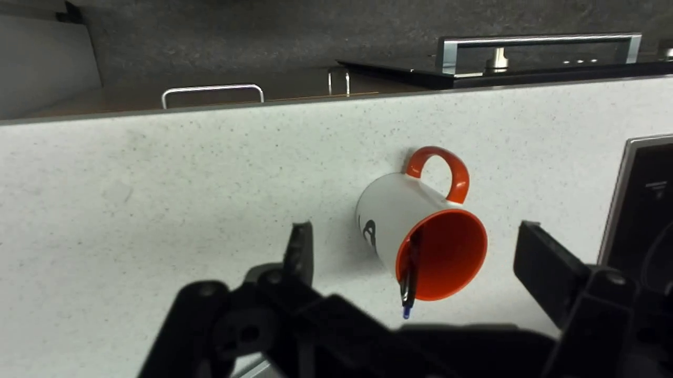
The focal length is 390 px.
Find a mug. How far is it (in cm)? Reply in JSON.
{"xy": [397, 207], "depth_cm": 32.7}
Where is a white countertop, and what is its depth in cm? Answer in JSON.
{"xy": [157, 184], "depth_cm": 32.6}
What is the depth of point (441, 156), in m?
0.329
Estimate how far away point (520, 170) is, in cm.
42.8
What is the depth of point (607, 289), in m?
0.109
